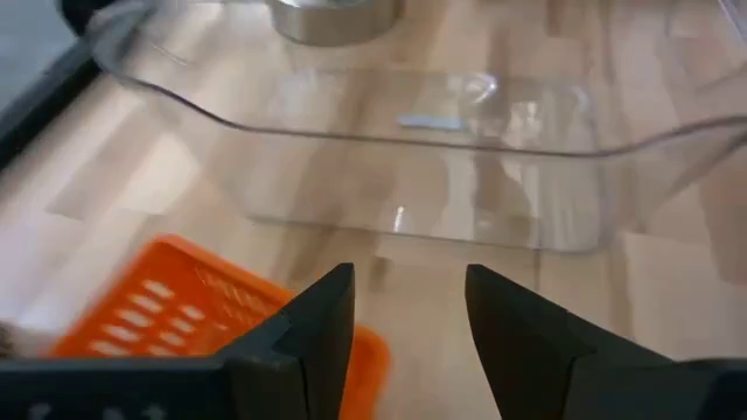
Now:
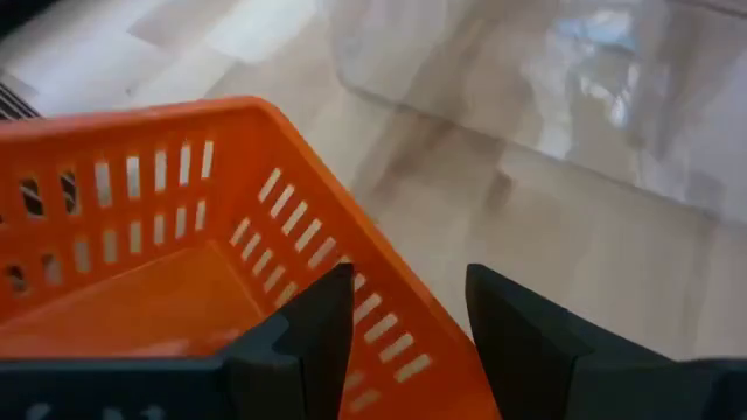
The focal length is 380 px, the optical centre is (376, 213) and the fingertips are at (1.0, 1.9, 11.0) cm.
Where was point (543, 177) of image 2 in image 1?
[412, 253]
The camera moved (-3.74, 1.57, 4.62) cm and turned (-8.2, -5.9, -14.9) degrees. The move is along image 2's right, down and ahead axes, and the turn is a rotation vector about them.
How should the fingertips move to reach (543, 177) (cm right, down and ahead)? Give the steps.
In image 1: (412, 253)
Lens distortion: small
Corrected for the turn = (412, 253) rotated by (8.2, 5.9, 14.9) degrees = (447, 212)
Parallax in x = 447 - 543 = -96 px
Pixels from centre = 447 - 376 = 71 px
Depth = (focal length * move right - pixels from centre * move ahead) / parallax = (380 * (-3.74) - 71 * 4.62) / (-96) = (-1421.2 - 328.02) / (-96) = -1749.22 / (-96) = 18.2 cm
Right of the camera = (x - centre x) * depth / focal length = (543 - 376) * 18.2 / 380 = 8.0 cm
Down from the camera = (y - centre y) * depth / focal length = (177 - 213) * 18.2 / 380 = -1.7 cm
From the fingertips = (right, down, depth) - fingertips = (8.0, -1.7, 18.2) - (1.0, 1.9, 11.0) = (7.0, -3.6, 7.2) cm
Would closing now pinch that exact spot? no
